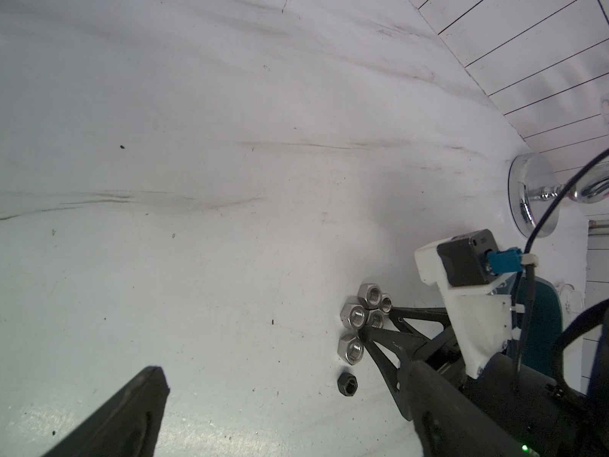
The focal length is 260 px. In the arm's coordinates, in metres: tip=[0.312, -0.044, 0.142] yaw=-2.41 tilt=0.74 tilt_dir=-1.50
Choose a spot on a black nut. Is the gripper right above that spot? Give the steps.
Black nut: pixel (346, 381)
Spot straight below the gripper: (198, 310)
Offset right in the picture ≈ 0.144 m
Offset up in the picture ≈ -0.079 m
Picture right, in the arm's axes = (cos(yaw), sin(yaw)) = (cos(-2.41), sin(-2.41)) = (-0.744, -0.668)
Picture up, in the arm's axes = (-sin(yaw), cos(yaw)) = (0.668, -0.744)
Move = offset right × picture right + offset up × picture up = 0.144 × (-0.744, -0.668) + (-0.079) × (0.668, -0.744) = (-0.160, -0.037) m
Goal = tip + move = (0.312, -0.044) + (-0.160, -0.037) = (0.152, -0.081) m
Length of the move = √((-0.160)² + (-0.037)²) = 0.164 m
Lined up (within 0.02 m)? 0.164 ≥ 0.02, so no
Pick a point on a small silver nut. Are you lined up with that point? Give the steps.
Small silver nut: pixel (351, 348)
Spot straight below the gripper: (198, 310)
Offset right in the picture ≈ 0.154 m
Offset up in the picture ≈ -0.051 m
Picture right, in the arm's axes = (cos(yaw), sin(yaw)) = (cos(-2.41), sin(-2.41)) = (-0.744, -0.668)
Picture up, in the arm's axes = (-sin(yaw), cos(yaw)) = (0.668, -0.744)
Move = offset right × picture right + offset up × picture up = 0.154 × (-0.744, -0.668) + (-0.051) × (0.668, -0.744) = (-0.149, -0.065) m
Goal = tip + move = (0.312, -0.044) + (-0.149, -0.065) = (0.163, -0.109) m
Length of the move = √((-0.149)² + (-0.065)²) = 0.163 m
Lined up (within 0.02 m)? 0.163 ≥ 0.02, so no
